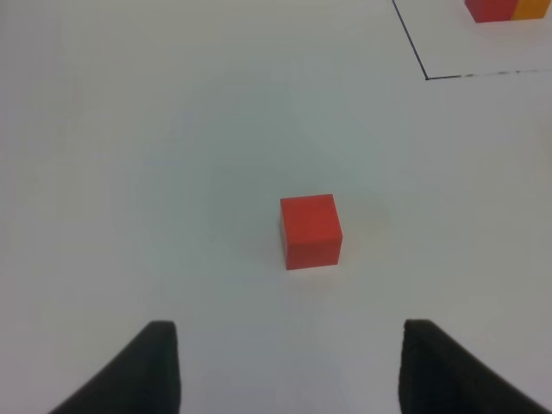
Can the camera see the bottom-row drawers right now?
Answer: no
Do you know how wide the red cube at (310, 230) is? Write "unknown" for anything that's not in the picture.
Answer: 40 mm
